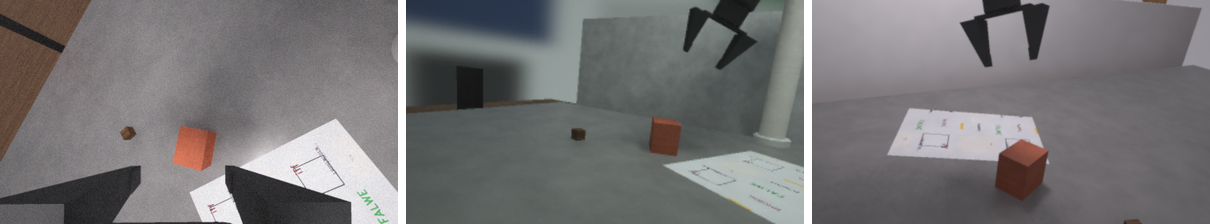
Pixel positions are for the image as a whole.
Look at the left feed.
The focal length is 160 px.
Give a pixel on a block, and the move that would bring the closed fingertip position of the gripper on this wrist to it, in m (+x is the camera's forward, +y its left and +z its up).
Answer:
[194,148], offset (0.139, -0.005, -0.011)

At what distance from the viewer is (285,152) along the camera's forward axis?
27.9 centimetres

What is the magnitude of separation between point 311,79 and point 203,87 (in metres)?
0.206

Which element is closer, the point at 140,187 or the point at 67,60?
the point at 140,187

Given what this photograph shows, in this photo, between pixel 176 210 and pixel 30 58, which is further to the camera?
pixel 30 58

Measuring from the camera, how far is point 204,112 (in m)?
0.342

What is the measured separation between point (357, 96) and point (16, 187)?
927 millimetres

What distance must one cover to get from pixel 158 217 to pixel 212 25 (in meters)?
0.445

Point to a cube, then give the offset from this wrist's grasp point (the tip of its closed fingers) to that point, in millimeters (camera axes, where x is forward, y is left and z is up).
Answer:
(128, 133), offset (241, 153, 1)

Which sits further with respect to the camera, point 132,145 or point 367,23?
point 132,145

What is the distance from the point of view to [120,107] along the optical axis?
424mm

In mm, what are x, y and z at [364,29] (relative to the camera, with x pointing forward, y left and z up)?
(271, -284, 141)

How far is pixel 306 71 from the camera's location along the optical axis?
290 mm

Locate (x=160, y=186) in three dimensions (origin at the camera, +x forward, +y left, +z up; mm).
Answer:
(347, 85, -163)

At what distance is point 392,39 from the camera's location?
0.256 m

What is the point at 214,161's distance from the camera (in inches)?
12.49

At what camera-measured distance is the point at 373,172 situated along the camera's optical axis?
237mm

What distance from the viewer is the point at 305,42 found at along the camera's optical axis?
0.980 feet

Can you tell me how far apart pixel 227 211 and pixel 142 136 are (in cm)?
24.5
